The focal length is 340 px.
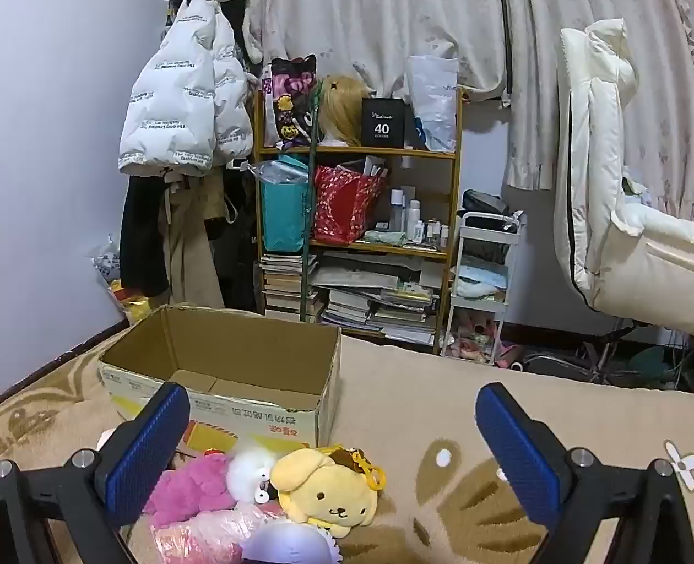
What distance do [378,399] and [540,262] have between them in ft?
3.66

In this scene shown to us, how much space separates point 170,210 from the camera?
1061 mm

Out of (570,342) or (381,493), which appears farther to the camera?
(570,342)

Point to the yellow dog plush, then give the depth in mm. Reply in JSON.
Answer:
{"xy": [329, 494], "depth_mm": 235}

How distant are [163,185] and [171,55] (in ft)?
1.49

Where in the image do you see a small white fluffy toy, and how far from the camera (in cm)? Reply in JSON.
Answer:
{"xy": [248, 470], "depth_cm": 26.6}

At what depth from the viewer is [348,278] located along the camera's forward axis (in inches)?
47.82

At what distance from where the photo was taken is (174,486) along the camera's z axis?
0.796ft

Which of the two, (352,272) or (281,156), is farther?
(352,272)

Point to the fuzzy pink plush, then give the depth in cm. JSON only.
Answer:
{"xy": [191, 487], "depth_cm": 24.9}

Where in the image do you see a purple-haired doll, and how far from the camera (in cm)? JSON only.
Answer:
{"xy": [287, 559], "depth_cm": 18.4}

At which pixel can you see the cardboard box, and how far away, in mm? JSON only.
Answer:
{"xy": [224, 361], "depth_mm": 425}

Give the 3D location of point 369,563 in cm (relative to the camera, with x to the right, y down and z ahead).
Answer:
(2.3, 24.5, 22.1)

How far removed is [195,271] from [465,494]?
116.4cm

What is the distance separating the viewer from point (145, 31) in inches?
39.47

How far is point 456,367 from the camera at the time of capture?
0.52 metres

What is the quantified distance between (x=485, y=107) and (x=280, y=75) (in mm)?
763

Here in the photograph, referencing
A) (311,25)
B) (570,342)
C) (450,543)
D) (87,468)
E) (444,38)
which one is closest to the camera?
(87,468)

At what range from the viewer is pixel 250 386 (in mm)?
432

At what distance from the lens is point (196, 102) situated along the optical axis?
2.716 ft

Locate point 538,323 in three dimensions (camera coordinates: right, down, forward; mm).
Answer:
(843, 176, 1316)

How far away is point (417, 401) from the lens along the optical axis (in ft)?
1.43
